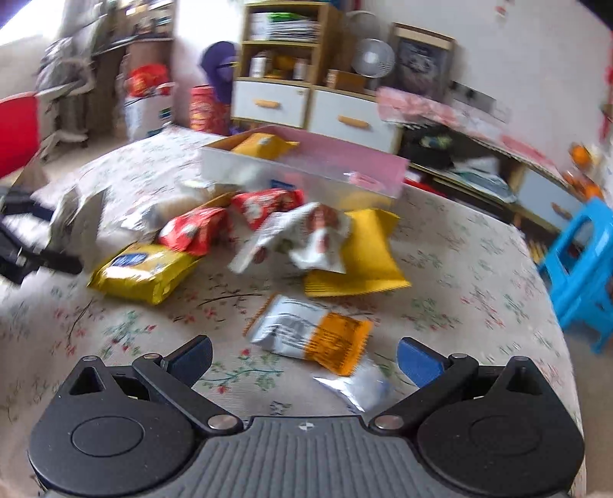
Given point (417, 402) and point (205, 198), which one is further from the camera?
point (205, 198)

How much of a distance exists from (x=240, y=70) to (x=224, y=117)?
12.20 inches

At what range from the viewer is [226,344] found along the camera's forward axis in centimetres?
16.0

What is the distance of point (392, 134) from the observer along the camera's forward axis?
98.3 cm

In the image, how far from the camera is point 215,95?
1.184 meters

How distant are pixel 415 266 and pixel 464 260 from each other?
0.248ft

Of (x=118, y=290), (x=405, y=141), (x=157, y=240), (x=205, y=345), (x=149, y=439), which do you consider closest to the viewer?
(x=149, y=439)

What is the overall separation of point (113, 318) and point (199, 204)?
0.137 m

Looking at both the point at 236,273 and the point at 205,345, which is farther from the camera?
the point at 236,273

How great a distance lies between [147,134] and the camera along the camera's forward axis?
4.679 ft

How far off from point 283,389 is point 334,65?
1.294 m

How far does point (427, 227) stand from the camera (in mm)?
324

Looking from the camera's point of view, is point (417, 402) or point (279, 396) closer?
point (417, 402)

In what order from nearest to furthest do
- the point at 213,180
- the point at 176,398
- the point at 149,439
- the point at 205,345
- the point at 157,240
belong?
the point at 149,439
the point at 176,398
the point at 205,345
the point at 157,240
the point at 213,180

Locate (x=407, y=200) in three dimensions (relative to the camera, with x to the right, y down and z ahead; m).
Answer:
(0.141, -0.098, 0.378)

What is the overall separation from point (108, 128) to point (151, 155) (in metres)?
1.994

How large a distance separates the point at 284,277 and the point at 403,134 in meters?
1.001

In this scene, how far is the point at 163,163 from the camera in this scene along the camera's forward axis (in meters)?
0.379

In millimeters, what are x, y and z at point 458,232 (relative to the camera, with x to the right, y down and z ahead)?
(195, -49, 331)

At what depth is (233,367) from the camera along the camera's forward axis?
0.149 m

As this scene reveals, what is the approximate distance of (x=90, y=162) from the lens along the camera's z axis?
1.226 ft

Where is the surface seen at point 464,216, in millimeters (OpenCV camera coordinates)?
(237, -81, 380)

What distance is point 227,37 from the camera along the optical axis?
115.8 cm
